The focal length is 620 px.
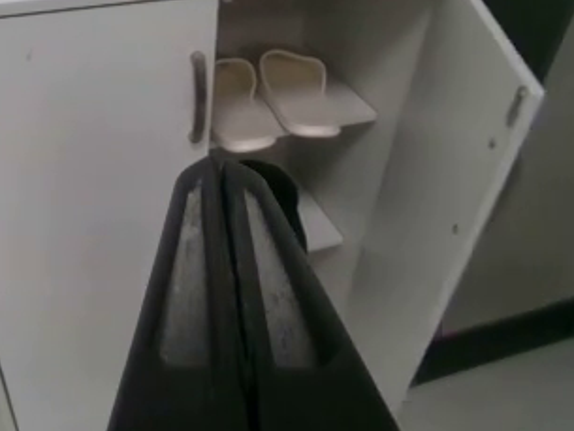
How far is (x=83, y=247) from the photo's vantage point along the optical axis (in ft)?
1.982

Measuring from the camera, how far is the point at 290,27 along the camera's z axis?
0.886 meters

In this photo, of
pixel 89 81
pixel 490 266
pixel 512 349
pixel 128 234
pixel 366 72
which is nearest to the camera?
pixel 89 81

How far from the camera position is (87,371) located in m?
0.744

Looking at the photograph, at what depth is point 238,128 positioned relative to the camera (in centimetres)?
68.0

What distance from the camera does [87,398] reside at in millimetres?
782

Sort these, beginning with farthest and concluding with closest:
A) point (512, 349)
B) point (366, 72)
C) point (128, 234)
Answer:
point (512, 349) → point (366, 72) → point (128, 234)

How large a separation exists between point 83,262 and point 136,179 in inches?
4.42

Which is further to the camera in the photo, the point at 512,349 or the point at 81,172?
the point at 512,349

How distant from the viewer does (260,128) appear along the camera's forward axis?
68.6 cm

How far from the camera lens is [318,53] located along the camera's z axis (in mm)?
867

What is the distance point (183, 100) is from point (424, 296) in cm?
39.8

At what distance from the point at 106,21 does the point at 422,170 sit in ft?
1.317

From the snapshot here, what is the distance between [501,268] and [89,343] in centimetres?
64.4

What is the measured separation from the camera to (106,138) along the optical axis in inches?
20.96

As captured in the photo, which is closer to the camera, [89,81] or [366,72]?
[89,81]

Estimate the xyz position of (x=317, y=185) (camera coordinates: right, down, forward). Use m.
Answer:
(0.042, -0.045, 0.952)

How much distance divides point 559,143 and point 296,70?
0.356 m

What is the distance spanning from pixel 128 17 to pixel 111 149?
0.125 m

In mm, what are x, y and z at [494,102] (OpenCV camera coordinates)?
(184, -103, 608)

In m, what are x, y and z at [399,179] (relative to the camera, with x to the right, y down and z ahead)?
(0.126, -0.042, 0.753)

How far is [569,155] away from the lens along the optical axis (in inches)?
35.40

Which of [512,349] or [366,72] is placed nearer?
[366,72]
